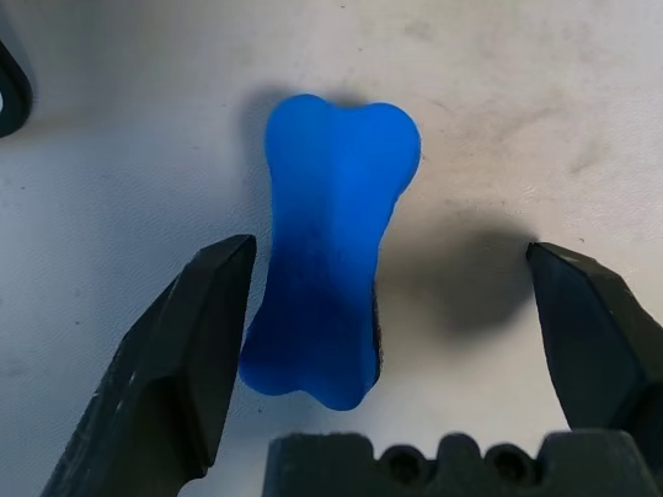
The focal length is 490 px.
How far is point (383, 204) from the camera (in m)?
0.112
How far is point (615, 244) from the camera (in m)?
0.129
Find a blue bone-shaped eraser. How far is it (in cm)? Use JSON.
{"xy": [329, 247], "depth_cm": 11.4}
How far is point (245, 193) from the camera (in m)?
0.131
